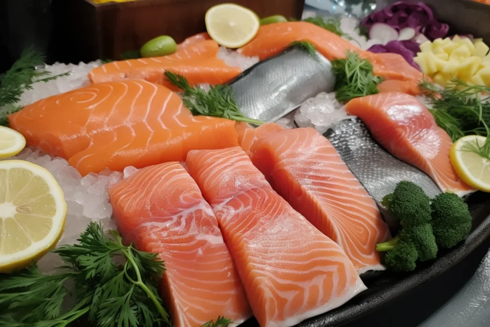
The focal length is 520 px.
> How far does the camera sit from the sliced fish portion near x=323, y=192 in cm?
41.5 cm
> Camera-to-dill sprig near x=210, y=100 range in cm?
48.1 cm
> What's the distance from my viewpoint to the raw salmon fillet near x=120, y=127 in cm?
44.3 cm
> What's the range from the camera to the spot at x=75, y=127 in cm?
42.8 cm
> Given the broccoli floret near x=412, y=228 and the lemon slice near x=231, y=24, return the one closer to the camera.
the broccoli floret
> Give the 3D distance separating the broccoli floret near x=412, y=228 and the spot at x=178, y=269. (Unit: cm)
17.5 cm
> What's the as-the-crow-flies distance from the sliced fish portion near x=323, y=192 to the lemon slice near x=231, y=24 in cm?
29.4 cm
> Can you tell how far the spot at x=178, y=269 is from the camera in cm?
36.0 cm
